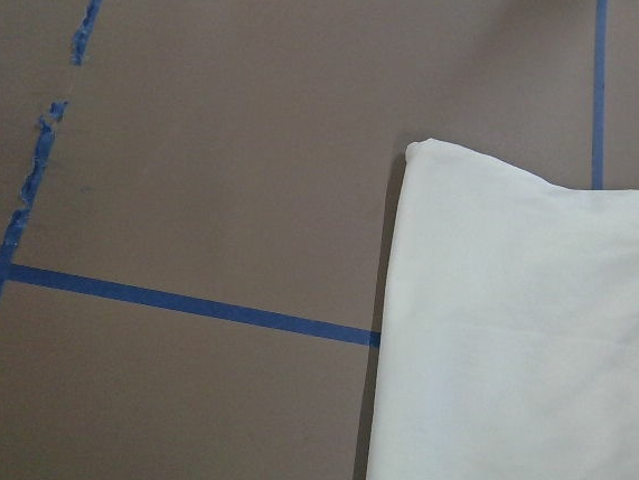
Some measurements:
(1) Now determine: the spot at (292, 262) or the spot at (410, 48), which is farther from the camera?
Solution: the spot at (410, 48)
(2) How far from the spot at (636, 293) is the spot at (67, 8)? No need to be exact.
Solution: ~46 cm
(3) Which one is more distant from the lens: the spot at (67, 8) or the spot at (551, 67)?
Solution: the spot at (551, 67)
(4) how far is it the spot at (410, 48) to the spot at (292, 262)
No need to be exact.
Solution: ~19 cm
